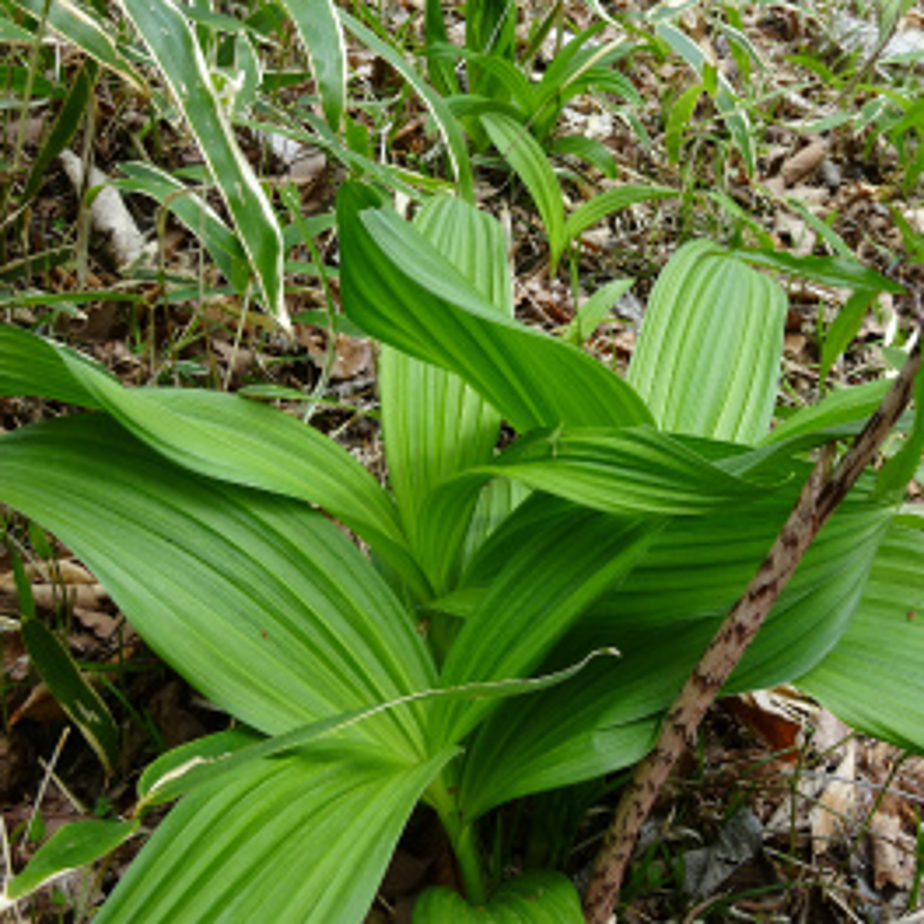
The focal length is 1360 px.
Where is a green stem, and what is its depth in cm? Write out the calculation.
Pixel: (460, 841)
Edge pixels: (439, 778), (484, 901)
Size in pixels = √((484 - 439)² + (901 - 778)²) = 131 px
Real size ≈ 4.7 cm
Distance = focal length × real size / size in pixels = 1360 × 4.7 / 131 = 48.8 cm
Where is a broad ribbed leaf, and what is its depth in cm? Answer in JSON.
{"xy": [169, 425], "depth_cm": 47.4}
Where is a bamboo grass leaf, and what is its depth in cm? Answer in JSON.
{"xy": [197, 113], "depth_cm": 51.8}
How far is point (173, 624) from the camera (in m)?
0.46
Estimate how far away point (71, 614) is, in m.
0.61
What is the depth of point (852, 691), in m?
0.47
